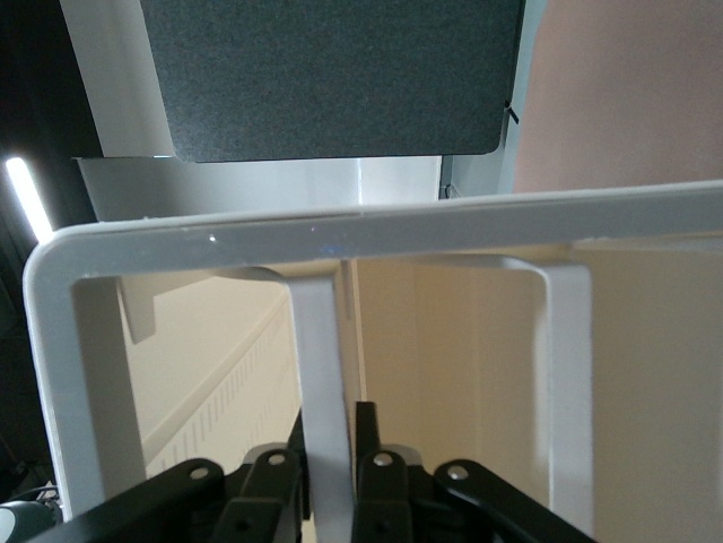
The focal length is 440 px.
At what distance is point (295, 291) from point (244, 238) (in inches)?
0.72

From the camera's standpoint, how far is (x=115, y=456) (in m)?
0.118

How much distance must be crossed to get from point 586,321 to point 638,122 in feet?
0.940

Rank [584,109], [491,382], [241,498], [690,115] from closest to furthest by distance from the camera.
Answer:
[241,498] < [491,382] < [690,115] < [584,109]

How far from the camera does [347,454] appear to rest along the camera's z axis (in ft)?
0.396

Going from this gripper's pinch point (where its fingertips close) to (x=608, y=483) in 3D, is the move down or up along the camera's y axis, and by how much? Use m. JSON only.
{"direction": "down", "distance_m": 0.037}

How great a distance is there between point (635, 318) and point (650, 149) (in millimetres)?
196

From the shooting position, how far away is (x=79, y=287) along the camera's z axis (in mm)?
107

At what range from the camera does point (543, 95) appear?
1.568ft

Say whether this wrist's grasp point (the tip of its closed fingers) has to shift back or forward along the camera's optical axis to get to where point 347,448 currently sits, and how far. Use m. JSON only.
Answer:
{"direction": "back", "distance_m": 0.044}

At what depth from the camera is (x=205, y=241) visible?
0.106 metres

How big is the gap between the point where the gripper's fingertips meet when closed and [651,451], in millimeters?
134

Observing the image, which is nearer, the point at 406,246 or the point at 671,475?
the point at 406,246

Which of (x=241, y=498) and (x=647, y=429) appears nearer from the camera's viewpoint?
(x=241, y=498)

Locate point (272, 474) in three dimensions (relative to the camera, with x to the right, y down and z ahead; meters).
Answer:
(-0.024, 0.051, 0.112)

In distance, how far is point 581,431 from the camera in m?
0.118

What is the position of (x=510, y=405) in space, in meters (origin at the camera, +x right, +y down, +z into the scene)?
(0.051, 0.046, 0.154)

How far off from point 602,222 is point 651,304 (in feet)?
0.285

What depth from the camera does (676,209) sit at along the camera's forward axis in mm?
111

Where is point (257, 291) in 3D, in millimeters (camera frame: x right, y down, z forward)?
(-74, 10, 298)

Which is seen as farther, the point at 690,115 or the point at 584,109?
the point at 584,109

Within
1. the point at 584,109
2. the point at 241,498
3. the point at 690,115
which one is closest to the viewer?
the point at 241,498

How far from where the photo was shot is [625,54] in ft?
1.109

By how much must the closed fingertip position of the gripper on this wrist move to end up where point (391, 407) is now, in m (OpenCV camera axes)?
(0.031, 0.039, 0.174)

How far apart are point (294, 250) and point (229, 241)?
1.6 centimetres

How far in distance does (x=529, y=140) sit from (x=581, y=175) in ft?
0.431

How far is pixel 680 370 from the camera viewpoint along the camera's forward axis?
0.166 meters
